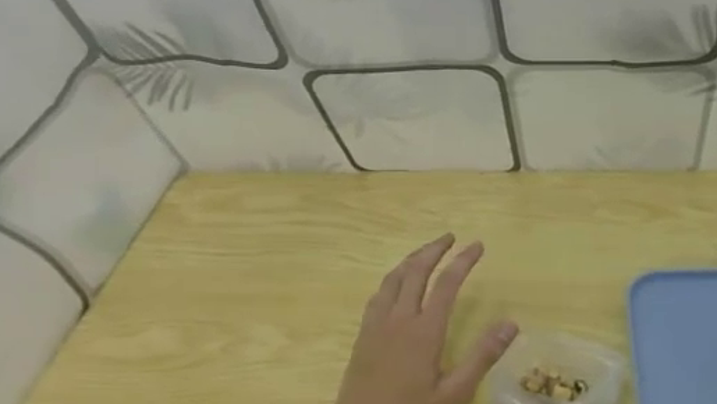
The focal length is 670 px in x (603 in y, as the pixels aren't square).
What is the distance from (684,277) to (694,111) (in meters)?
0.170

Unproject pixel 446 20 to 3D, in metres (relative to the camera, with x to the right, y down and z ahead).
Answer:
(0.069, -0.167, 0.546)

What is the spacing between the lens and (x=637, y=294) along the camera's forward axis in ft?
1.910

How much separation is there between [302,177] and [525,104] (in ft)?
0.959

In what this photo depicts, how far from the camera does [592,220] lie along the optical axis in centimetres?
64.5

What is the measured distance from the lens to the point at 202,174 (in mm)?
835

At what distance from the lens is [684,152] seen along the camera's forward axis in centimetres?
62.9

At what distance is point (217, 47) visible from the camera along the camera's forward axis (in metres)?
0.655

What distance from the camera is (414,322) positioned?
1.667ft

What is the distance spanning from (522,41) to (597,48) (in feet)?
0.214

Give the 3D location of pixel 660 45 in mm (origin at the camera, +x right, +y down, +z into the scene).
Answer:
(249, -142, 511)

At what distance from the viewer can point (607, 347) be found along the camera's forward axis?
557mm

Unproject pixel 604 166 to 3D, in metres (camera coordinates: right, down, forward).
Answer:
(0.255, -0.037, 0.674)

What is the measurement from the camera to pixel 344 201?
769 mm

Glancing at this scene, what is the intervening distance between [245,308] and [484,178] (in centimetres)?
26.9

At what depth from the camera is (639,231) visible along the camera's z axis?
621mm
